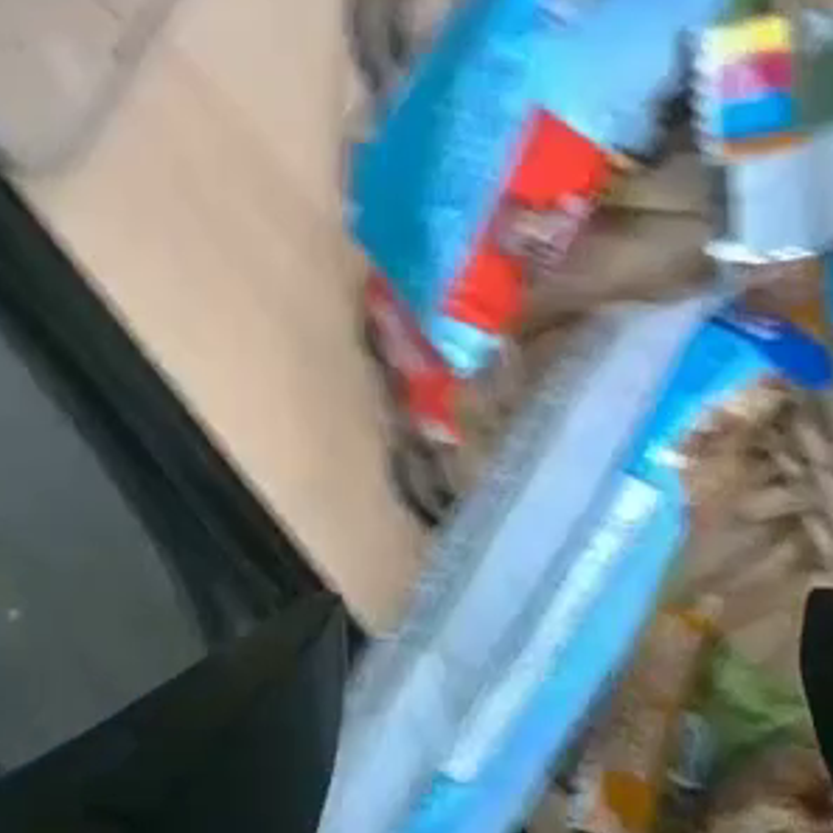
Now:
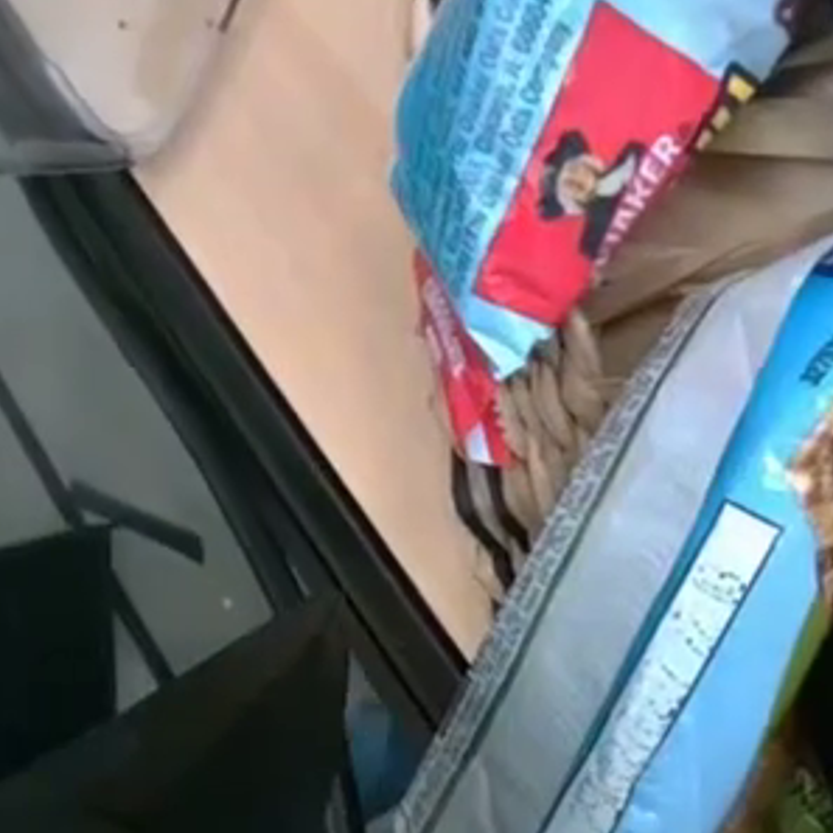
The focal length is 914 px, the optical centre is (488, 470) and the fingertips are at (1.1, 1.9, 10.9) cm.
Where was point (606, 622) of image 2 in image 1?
[534, 553]
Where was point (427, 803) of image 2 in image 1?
[388, 684]
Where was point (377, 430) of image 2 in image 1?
[280, 422]
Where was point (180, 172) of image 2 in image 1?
[68, 184]
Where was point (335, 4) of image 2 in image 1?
[239, 65]
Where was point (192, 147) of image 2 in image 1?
[80, 161]
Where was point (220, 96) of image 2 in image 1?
[111, 118]
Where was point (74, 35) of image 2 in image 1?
out of view
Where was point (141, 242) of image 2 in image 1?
[26, 246]
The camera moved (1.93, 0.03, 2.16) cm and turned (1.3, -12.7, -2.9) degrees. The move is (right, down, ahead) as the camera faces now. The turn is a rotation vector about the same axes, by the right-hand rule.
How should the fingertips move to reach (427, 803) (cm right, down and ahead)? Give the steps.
Match in image 1: (388, 684)
Lens distortion: small
Without the rotation = (388, 684) rotated by (-1.3, 12.7, 2.9) degrees = (580, 706)
Parallax in x = 580 − 427 = 153 px
Pixels from centre = 580 − 488 = 92 px
Depth = (focal length × move right − pixels from centre × move ahead) ÷ parallax = (914 × 1.93 − 92 × 2.16) ÷ 153 = (1764.02 − 198.72) ÷ 153 = 1565.3 ÷ 153 = 10.2 cm
Right of the camera = (x − centre x) × depth ÷ focal length = (427 − 488) × 10.2 ÷ 914 = -0.7 cm
Down from the camera = (y − centre y) × depth ÷ focal length = (803 − 470) × 10.2 ÷ 914 = 3.7 cm
Offset = (right, down, depth) − fingertips = (-0.7, 3.7, 10.2) − (1.1, 1.9, 10.9) = (-1.8, 1.8, -0.7) cm
Is that point where the fingertips would close? maybe
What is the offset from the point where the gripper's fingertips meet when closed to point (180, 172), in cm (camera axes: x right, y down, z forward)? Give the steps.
Match in image 1: (68, 184)
Lens distortion: small
Without the rotation = (68, 184) rotated by (-1.3, 12.7, 2.9) degrees = (309, 211)
Parallax in x = 309 − 180 = 129 px
Pixels from centre = 309 − 488 = -179 px
Depth = (focal length × move right − pixels from centre × move ahead) ÷ parallax = (914 × 1.93 − (-179) × 2.16) ÷ 129 = (1764.02 − (-386.64)) ÷ 129 = 2150.66 ÷ 129 = 16.7 cm
Right of the camera = (x − centre x) × depth ÷ focal length = (180 − 488) × 16.7 ÷ 914 = -5.6 cm
Down from the camera = (y − centre y) × depth ÷ focal length = (172 − 470) × 16.7 ÷ 914 = -5.4 cm
Offset = (right, down, depth) − fingertips = (-5.6, -5.4, 16.7) − (1.1, 1.9, 10.9) = (-6.7, -7.3, 5.8) cm
Is that point where the fingertips would close? no
